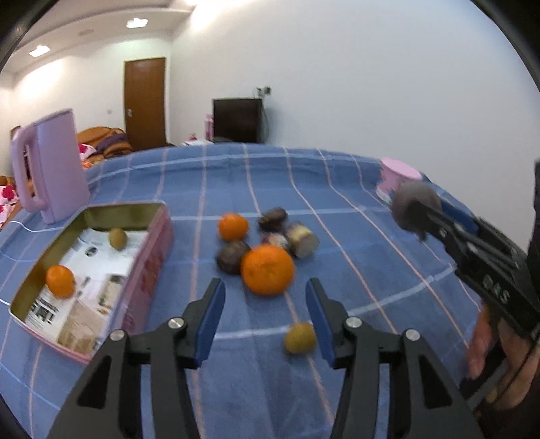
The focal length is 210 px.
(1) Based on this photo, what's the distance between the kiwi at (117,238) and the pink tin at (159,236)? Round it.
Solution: approximately 7cm
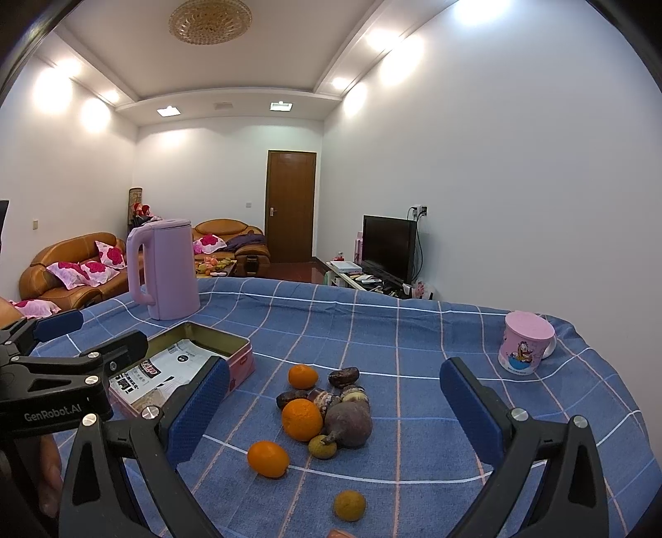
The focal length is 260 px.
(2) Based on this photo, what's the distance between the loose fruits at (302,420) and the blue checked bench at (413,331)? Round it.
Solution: approximately 31cm
